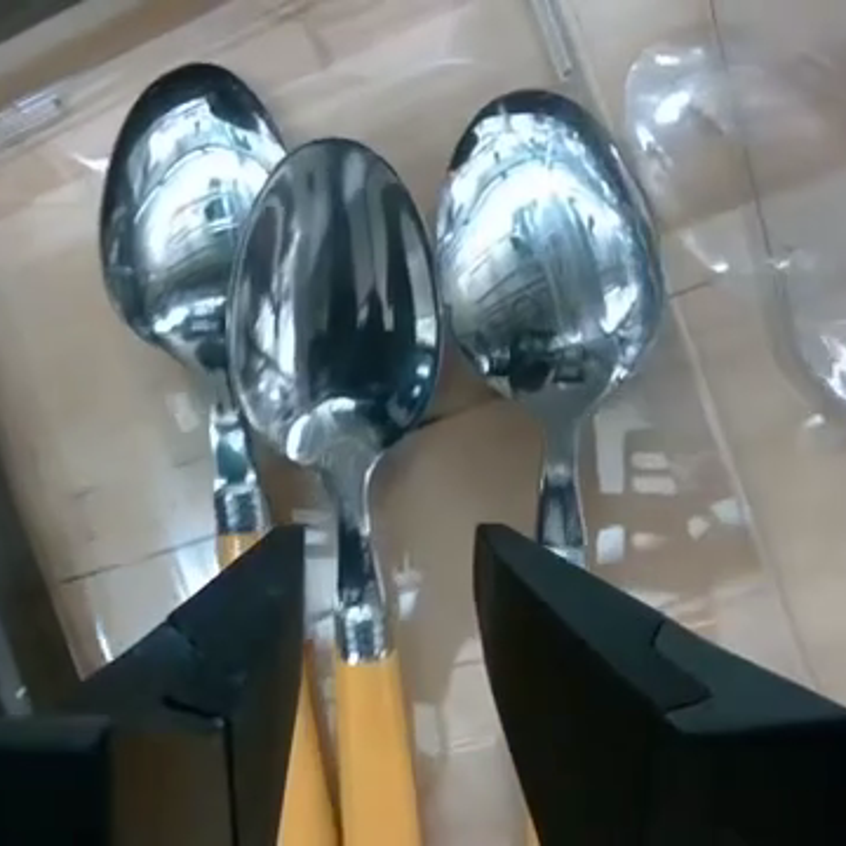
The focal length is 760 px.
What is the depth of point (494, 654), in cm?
9.6
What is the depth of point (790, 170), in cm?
14.0
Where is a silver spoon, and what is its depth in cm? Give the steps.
Location: (553, 292)
Edge pixels: (462, 345), (663, 308)
Span in the image = sqrt((663 - 462)^2 + (345 - 308)^2) = 204 px
Physical span: about 3.5 cm
Depth = focal length * physical span / span in the image = 760 * 3.5 / 204 = 13.0 cm
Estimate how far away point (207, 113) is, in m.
0.146
